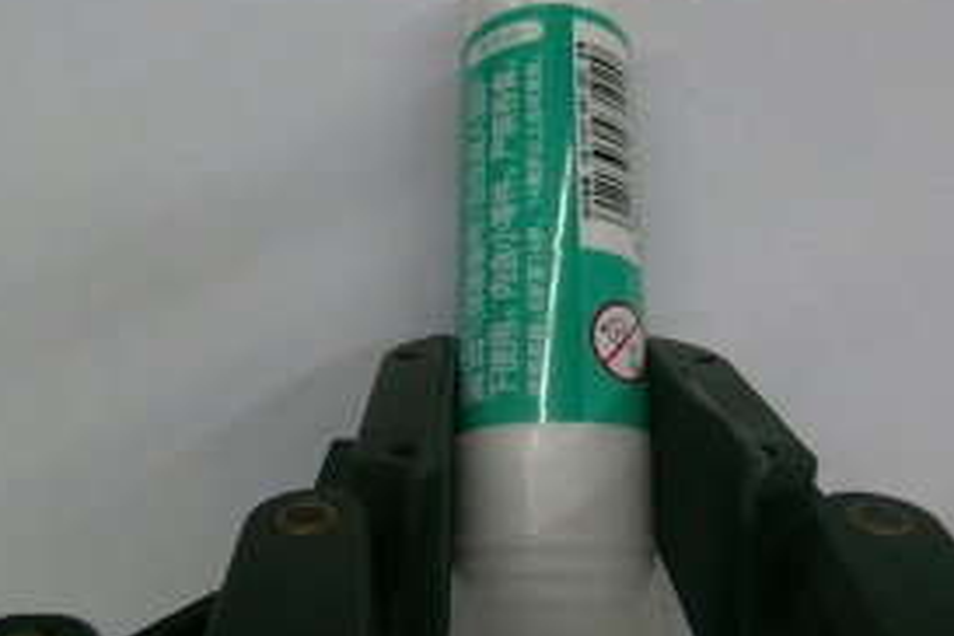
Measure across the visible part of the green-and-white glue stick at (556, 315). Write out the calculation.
Actual size ≈ 2.1 cm
Edge pixels: (458, 318), (643, 313)
Size in pixels = sqrt((643 - 458)^2 + (318 - 313)^2) = 185 px
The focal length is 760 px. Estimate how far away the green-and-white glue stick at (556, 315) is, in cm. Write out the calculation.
Depth = focal length * actual size / size in pixels = 760 * 2.1 / 185 = 8.6 cm
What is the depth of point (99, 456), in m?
0.11
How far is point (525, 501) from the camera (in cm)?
7.8
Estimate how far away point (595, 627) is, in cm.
7.6
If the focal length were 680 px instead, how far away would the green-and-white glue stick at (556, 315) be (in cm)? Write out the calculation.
Depth = focal length * actual size / size in pixels = 680 * 2.1 / 185 = 7.7 cm
